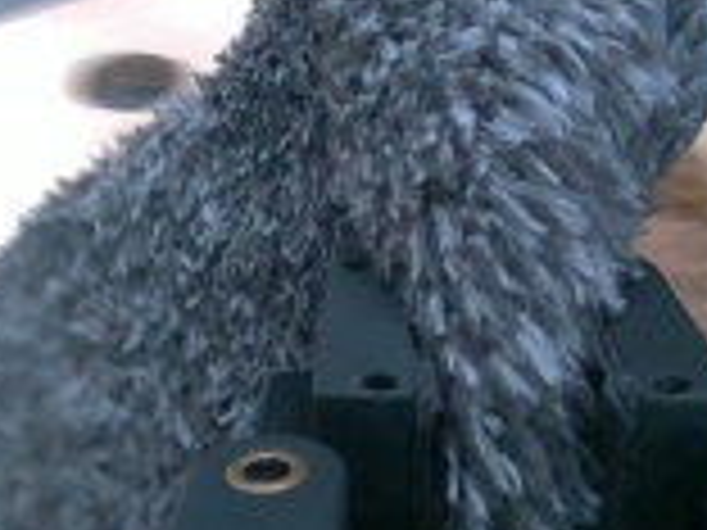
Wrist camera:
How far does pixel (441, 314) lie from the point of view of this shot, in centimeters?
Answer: 9.2 centimeters
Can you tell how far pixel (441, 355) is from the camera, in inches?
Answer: 3.6 inches
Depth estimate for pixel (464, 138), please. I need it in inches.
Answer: 3.8 inches
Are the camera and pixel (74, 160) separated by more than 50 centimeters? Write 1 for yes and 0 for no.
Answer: 0
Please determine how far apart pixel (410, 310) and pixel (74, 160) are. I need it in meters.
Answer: 0.349 meters
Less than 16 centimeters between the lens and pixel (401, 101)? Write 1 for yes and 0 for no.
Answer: 1
